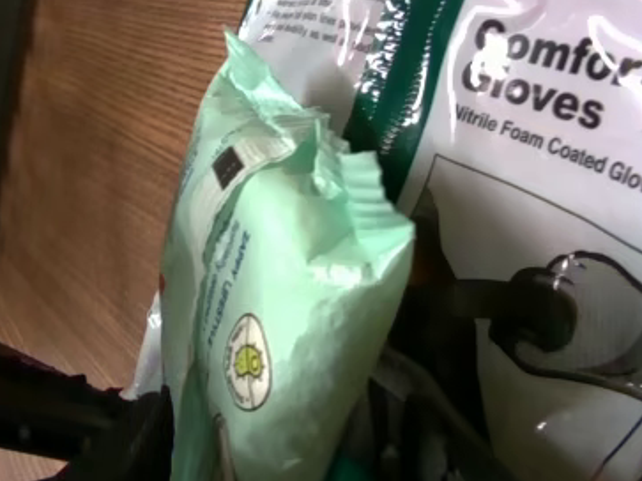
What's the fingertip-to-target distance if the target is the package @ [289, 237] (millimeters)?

about 37 millimeters

